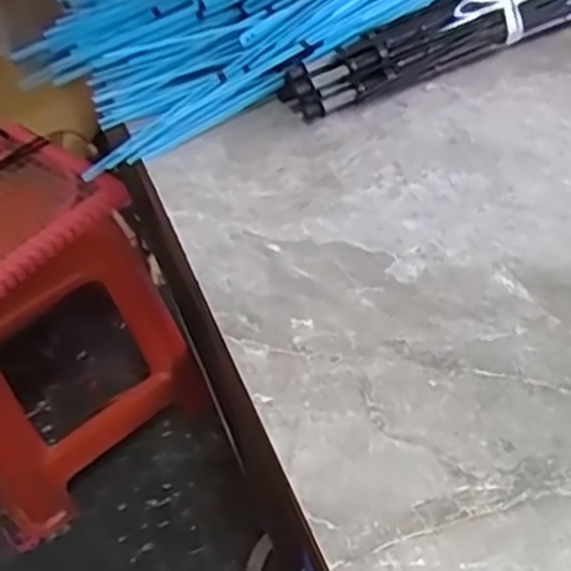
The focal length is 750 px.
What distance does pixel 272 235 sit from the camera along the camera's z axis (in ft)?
1.92

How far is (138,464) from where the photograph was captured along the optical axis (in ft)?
4.53

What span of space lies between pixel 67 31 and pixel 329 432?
1.638 feet

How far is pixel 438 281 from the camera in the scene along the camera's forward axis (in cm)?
54.5

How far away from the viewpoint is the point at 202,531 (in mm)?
1281

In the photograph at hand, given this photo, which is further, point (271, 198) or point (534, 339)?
point (271, 198)

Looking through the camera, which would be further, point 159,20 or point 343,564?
point 159,20

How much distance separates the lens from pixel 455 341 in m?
0.51

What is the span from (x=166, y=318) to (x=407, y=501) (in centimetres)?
91.7

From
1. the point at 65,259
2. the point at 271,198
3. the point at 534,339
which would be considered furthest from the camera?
the point at 65,259

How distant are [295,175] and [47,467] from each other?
0.79 meters

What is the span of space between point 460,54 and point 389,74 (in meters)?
0.08

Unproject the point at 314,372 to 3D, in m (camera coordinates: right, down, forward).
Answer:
(0.021, 0.059, 0.498)

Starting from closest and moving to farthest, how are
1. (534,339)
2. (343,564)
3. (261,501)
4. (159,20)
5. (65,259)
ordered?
(343,564) → (534,339) → (159,20) → (65,259) → (261,501)

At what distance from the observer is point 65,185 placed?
111.5 centimetres

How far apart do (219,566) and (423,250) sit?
2.846 feet

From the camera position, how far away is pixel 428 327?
0.52 m

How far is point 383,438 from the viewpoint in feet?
1.51

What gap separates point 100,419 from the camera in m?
1.26

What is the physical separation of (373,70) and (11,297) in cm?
57.9

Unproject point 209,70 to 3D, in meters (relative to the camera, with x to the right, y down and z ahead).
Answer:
(-0.062, -0.186, 0.692)

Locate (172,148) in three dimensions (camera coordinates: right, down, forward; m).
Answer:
(-0.092, -0.114, 0.670)

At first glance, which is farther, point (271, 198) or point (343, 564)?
point (271, 198)
